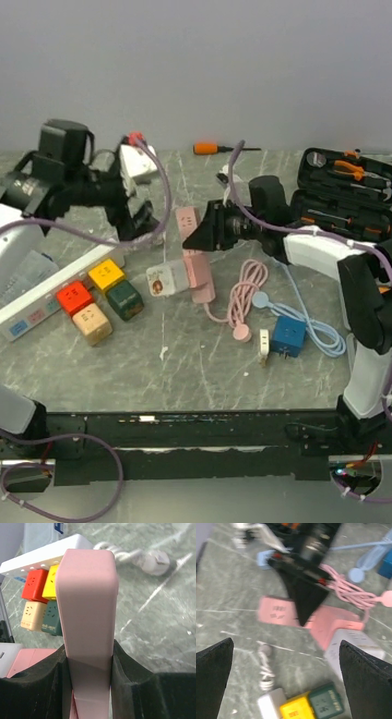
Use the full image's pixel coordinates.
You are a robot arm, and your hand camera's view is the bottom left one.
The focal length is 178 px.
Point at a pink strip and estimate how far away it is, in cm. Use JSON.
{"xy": [86, 596], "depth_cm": 7.8}
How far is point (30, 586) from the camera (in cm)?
35.3
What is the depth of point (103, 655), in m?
0.102
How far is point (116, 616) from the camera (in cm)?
28.2
